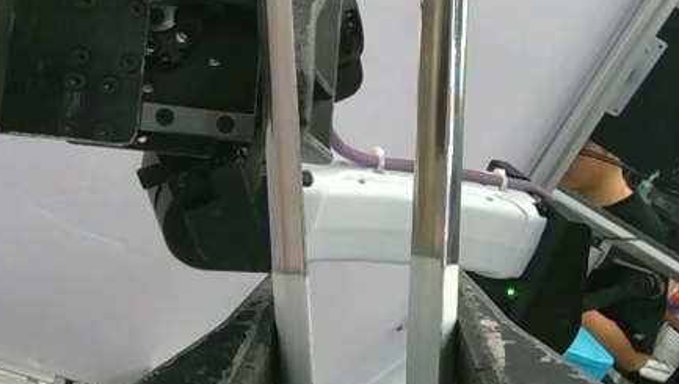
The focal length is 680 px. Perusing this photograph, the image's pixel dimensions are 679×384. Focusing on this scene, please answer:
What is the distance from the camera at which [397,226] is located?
39.1 cm

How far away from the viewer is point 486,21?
0.727 metres

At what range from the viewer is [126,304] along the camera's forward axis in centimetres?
75.6

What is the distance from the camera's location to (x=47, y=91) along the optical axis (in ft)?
0.705

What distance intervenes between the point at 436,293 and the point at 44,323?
728mm

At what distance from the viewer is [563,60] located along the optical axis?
0.763 meters

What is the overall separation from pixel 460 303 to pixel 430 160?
0.085ft

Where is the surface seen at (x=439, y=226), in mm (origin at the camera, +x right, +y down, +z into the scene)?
(16, 6, 110)

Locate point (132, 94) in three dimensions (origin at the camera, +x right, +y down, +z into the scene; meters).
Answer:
(-0.066, -0.031, 0.221)

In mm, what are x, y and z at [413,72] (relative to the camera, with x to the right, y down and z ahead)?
(79, -127, 722)

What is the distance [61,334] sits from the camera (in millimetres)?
752

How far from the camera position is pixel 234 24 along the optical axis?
237 millimetres

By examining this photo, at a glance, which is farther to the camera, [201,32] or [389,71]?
[389,71]

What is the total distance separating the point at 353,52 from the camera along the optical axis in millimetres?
337

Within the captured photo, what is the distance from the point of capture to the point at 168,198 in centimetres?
32.2

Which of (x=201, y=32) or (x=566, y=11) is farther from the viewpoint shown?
(x=566, y=11)

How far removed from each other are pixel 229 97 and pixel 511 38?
22.44 inches

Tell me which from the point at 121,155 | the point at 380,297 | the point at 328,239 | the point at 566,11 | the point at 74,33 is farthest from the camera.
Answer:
the point at 380,297

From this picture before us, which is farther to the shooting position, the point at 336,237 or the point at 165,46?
the point at 336,237

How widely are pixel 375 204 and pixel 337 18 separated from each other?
0.494ft

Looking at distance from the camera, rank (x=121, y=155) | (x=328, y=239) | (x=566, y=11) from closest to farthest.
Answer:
1. (x=328, y=239)
2. (x=121, y=155)
3. (x=566, y=11)

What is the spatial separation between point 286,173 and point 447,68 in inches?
1.23

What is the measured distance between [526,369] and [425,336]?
2.5cm
